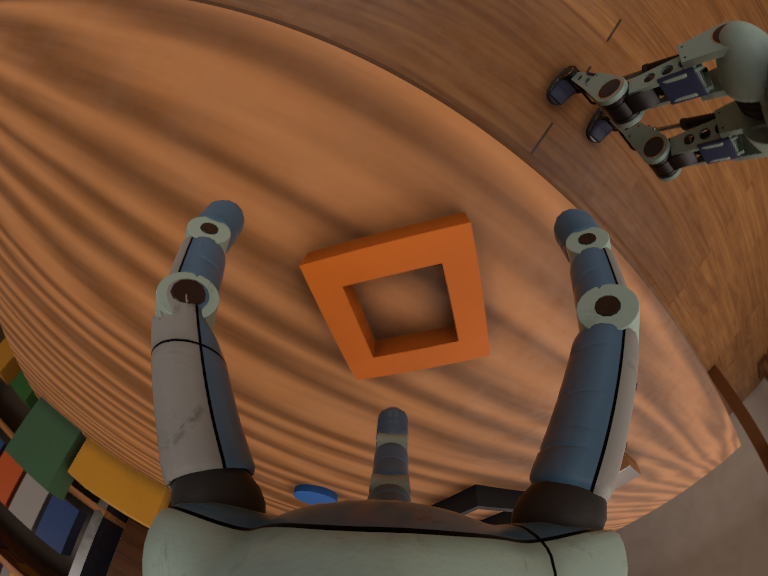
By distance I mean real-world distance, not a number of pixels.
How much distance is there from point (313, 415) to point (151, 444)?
40.9 centimetres

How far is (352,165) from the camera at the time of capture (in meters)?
0.163

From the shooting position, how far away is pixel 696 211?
89.3 cm

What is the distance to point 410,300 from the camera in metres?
0.207

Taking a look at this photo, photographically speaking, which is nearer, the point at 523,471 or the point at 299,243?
the point at 299,243

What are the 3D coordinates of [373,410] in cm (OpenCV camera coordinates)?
(-1.0, 11.4, 27.4)

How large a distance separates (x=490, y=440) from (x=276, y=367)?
0.777ft

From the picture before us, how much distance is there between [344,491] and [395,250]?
1.320ft

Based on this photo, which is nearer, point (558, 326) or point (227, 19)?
point (227, 19)

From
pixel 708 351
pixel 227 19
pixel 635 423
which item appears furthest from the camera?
pixel 708 351

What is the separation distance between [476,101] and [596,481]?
1.034m

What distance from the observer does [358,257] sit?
0.566 feet

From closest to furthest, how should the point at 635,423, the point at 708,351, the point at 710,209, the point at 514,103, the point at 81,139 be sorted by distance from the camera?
the point at 81,139 < the point at 635,423 < the point at 514,103 < the point at 710,209 < the point at 708,351

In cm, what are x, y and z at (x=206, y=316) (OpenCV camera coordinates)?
(-4.4, 0.7, 6.7)

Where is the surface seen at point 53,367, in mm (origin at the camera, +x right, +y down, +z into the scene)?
(-633, 152, 335)

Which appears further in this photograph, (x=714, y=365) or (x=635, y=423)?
(x=714, y=365)

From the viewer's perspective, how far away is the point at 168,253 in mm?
197

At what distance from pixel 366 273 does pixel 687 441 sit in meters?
0.735

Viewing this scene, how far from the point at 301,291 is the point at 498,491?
411 millimetres

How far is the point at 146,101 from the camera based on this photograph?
137mm

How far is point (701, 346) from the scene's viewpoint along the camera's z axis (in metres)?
1.319

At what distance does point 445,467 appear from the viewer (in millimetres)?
335

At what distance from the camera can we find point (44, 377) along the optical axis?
0.375 m
